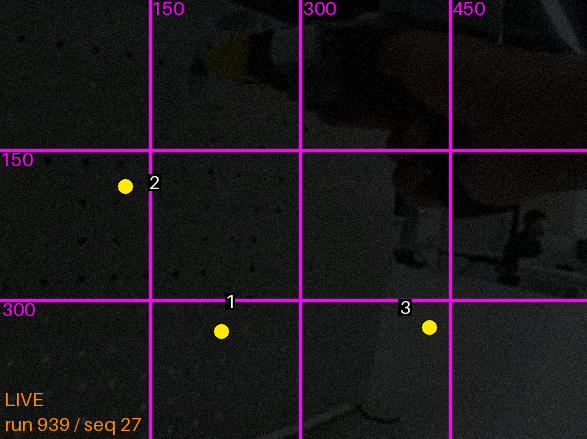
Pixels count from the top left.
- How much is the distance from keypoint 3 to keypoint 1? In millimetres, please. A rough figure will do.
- 753 mm
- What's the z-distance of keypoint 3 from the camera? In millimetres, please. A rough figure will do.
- 1028 mm
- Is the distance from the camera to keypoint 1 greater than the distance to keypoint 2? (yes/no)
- Yes
